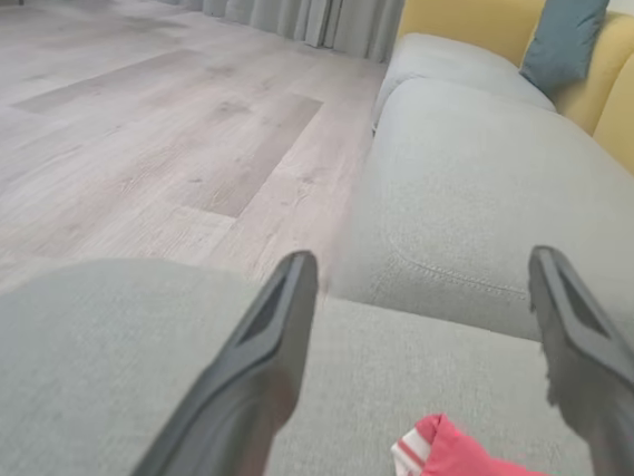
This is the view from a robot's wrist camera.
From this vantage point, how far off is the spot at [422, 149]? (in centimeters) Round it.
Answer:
Around 87 centimetres.
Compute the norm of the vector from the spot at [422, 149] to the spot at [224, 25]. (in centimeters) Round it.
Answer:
The distance is about 292 centimetres.
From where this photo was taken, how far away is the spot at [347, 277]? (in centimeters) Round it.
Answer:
Roughly 65 centimetres.
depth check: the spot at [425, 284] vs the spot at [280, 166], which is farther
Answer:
The spot at [280, 166], I'd say.
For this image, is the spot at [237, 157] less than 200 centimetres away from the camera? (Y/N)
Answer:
Y
